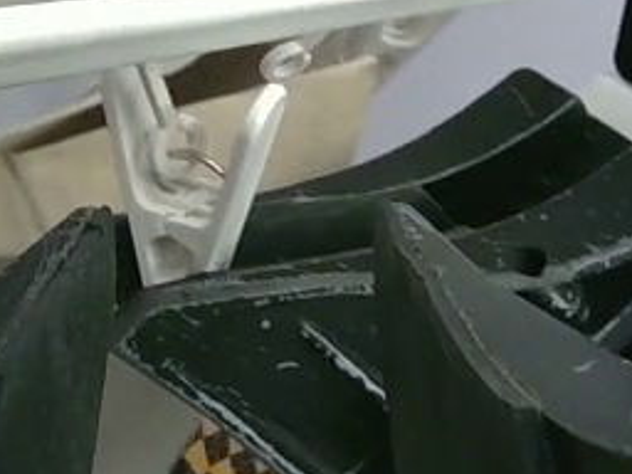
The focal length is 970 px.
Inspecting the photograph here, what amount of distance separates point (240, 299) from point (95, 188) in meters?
0.05

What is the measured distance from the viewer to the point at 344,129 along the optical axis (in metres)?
0.21

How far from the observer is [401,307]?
13.0 cm

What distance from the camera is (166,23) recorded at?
14.0 centimetres

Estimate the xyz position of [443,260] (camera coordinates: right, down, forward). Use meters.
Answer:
(0.015, 0.003, 0.121)

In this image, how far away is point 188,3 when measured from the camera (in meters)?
0.14

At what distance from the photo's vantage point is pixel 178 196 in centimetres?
17.7

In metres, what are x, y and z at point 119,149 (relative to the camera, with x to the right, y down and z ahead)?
(-0.037, -0.016, 0.177)

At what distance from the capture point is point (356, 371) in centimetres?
20.0

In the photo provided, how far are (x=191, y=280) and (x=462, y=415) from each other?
0.303ft

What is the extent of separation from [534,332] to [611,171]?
12.4 centimetres

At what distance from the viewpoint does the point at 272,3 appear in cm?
15.4

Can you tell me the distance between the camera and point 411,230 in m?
0.13

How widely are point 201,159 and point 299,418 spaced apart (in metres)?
0.06

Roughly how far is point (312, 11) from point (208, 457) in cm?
69.7

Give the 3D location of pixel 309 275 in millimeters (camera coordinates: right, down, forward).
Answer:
(-2, 7, 187)

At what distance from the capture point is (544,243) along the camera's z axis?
0.655 feet

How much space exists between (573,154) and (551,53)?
57.6 cm
